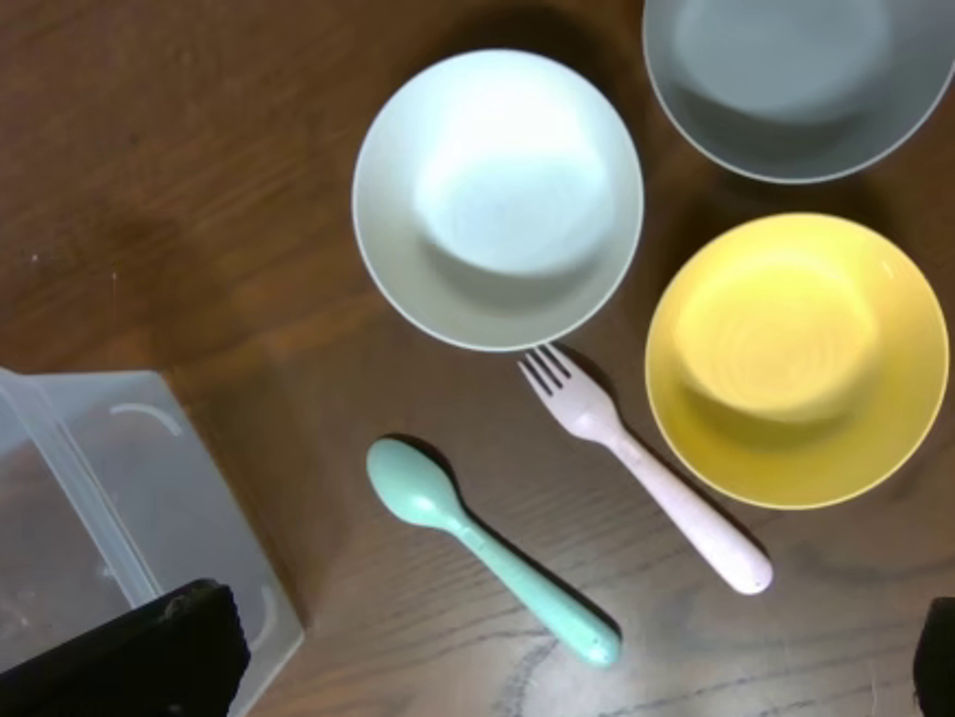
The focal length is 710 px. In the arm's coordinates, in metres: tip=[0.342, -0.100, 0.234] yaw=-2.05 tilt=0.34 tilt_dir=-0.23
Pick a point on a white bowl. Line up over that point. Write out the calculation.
White bowl: at (496, 177)
Spot straight below the gripper: (617, 414)
Error right in the picture: about -0.057 m
Error up in the picture: about 0.109 m
Picture right, in the arm's axes = (cos(yaw), sin(yaw)) = (cos(-2.05), sin(-2.05)) = (-0.461, -0.887)
Picture up, in the arm's axes = (-sin(yaw), cos(yaw)) = (0.887, -0.461)
Move = error right * picture right + error up * picture up = -0.057 * (-0.461, -0.887) + 0.109 * (0.887, -0.461) = (0.123, 0.000) m
New position = tip + move = (0.342, -0.100) + (0.123, 0.000) = (0.465, -0.100) m
Length of the move = sqrt(0.123^2 + 0.000^2) = 0.123 m
Already lined up (within 0.02 m)? 0.123 >= 0.02, so no
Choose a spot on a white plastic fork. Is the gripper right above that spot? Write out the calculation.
White plastic fork: at (567, 391)
Spot straight below the gripper: (617, 414)
Error right in the picture: about -0.023 m
Error up in the picture: about 0.010 m
Picture right, in the arm's axes = (cos(yaw), sin(yaw)) = (cos(-2.05), sin(-2.05)) = (-0.461, -0.887)
Picture up, in the arm's axes = (-sin(yaw), cos(yaw)) = (0.887, -0.461)
Move = error right * picture right + error up * picture up = -0.023 * (-0.461, -0.887) + 0.010 * (0.887, -0.461) = (0.019, 0.016) m
New position = tip + move = (0.342, -0.100) + (0.019, 0.016) = (0.361, -0.084) m
Length of the move = sqrt(0.019^2 + 0.016^2) = 0.025 m
Lined up (within 0.02 m)? 0.025 >= 0.02, so no
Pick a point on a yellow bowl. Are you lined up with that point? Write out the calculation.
Yellow bowl: at (796, 362)
Spot straight below the gripper: (617, 414)
Error right in the picture: about 0.082 m
Error up in the picture: about 0.025 m
Picture right, in the arm's axes = (cos(yaw), sin(yaw)) = (cos(-2.05), sin(-2.05)) = (-0.461, -0.887)
Picture up, in the arm's axes = (-sin(yaw), cos(yaw)) = (0.887, -0.461)
Move = error right * picture right + error up * picture up = 0.082 * (-0.461, -0.887) + 0.025 * (0.887, -0.461) = (-0.016, -0.084) m
New position = tip + move = (0.342, -0.100) + (-0.016, -0.084) = (0.326, -0.184) m
Length of the move = sqrt((-0.016)^2 + (-0.084)^2) = 0.086 m
Lined up (within 0.02 m)? 0.086 >= 0.02, so no
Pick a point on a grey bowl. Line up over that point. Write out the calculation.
Grey bowl: at (801, 83)
Spot straight below the gripper: (617, 414)
Error right in the picture: about 0.080 m
Error up in the picture: about 0.148 m
Picture right, in the arm's axes = (cos(yaw), sin(yaw)) = (cos(-2.05), sin(-2.05)) = (-0.461, -0.887)
Picture up, in the arm's axes = (-sin(yaw), cos(yaw)) = (0.887, -0.461)
Move = error right * picture right + error up * picture up = 0.080 * (-0.461, -0.887) + 0.148 * (0.887, -0.461) = (0.094, -0.139) m
New position = tip + move = (0.342, -0.100) + (0.094, -0.139) = (0.436, -0.239) m
Length of the move = sqrt(0.094^2 + (-0.139)^2) = 0.168 m
Already lined up (within 0.02 m)? 0.168 >= 0.02, so no
